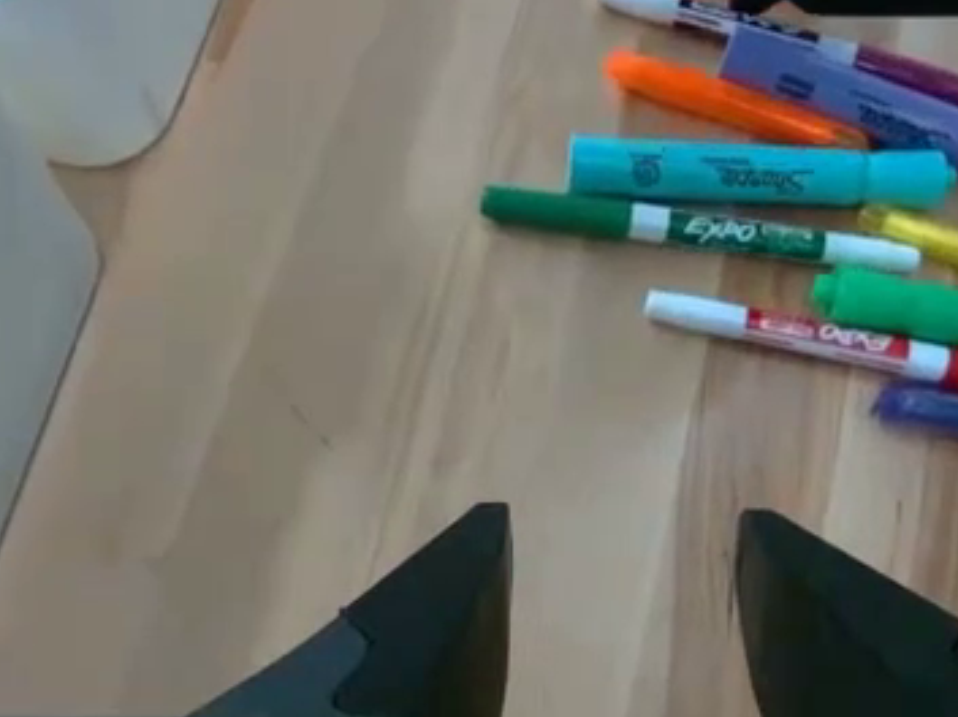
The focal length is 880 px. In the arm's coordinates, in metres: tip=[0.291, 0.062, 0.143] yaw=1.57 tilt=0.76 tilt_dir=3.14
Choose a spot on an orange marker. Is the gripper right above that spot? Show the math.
Orange marker: at (658, 80)
Spot straight below the gripper: (595, 682)
Gap right in the image ≈ 0.023 m
Gap up in the image ≈ 0.187 m
Image right, in the arm's axes = (cos(yaw), sin(yaw)) = (cos(1.57), sin(1.57)) = (0.001, 1.000)
Image up, in the arm's axes = (-sin(yaw), cos(yaw)) = (-1.000, 0.001)
Move = gap right · image right + gap up · image up = 0.023 · (0.001, 1.000) + 0.187 · (-1.000, 0.001) = (-0.187, 0.023) m
New position = tip + move = (0.291, 0.062) + (-0.187, 0.023) = (0.104, 0.085) m
Length of the move = √((-0.187)² + 0.023²) = 0.188 m
Lined up (within 0.02 m)? 0.188 ≥ 0.02, so no
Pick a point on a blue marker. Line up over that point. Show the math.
Blue marker: at (622, 167)
Spot straight below the gripper: (595, 682)
Gap right in the image ≈ 0.010 m
Gap up in the image ≈ 0.150 m
Image right, in the arm's axes = (cos(yaw), sin(yaw)) = (cos(1.57), sin(1.57)) = (0.001, 1.000)
Image up, in the arm's axes = (-sin(yaw), cos(yaw)) = (-1.000, 0.001)
Move = gap right · image right + gap up · image up = 0.010 · (0.001, 1.000) + 0.150 · (-1.000, 0.001) = (-0.150, 0.010) m
New position = tip + move = (0.291, 0.062) + (-0.150, 0.010) = (0.141, 0.072) m
Length of the move = √((-0.150)² + 0.010²) = 0.150 m
Lined up before the move (within 0.02 m)? 0.150 ≥ 0.02, so no
